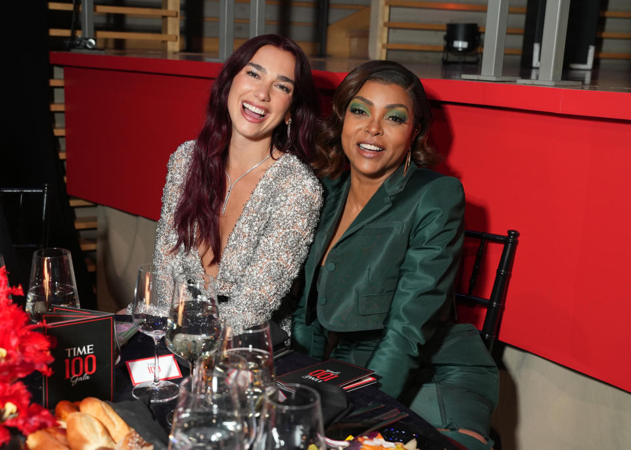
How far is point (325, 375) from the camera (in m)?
1.386
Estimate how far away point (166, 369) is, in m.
1.411
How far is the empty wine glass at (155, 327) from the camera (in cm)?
132.3
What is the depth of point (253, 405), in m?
0.972
